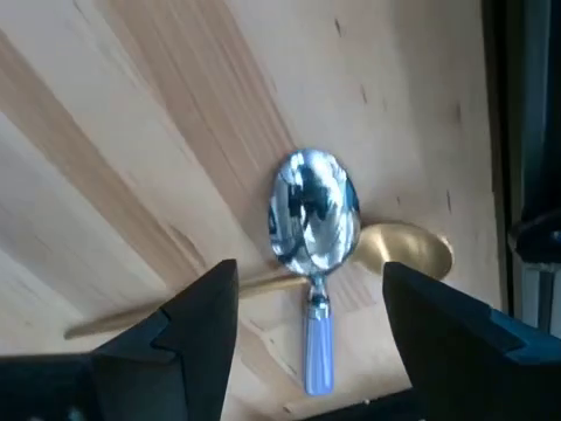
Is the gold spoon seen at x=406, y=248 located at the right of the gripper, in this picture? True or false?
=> True.
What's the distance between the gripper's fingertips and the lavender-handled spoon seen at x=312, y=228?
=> About 3.7 centimetres.
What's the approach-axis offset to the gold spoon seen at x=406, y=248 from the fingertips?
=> About 4.6 centimetres.
